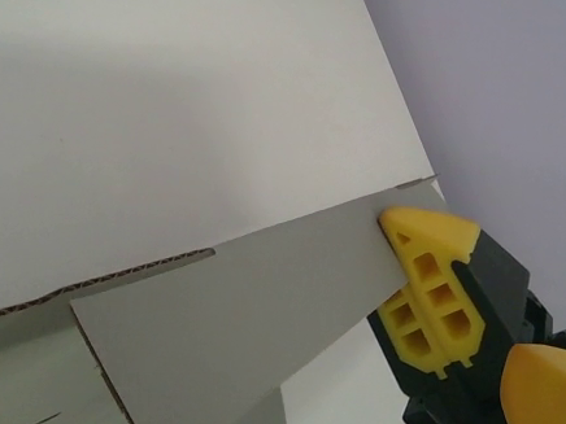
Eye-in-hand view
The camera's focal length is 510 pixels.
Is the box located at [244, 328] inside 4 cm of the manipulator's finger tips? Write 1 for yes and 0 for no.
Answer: 1
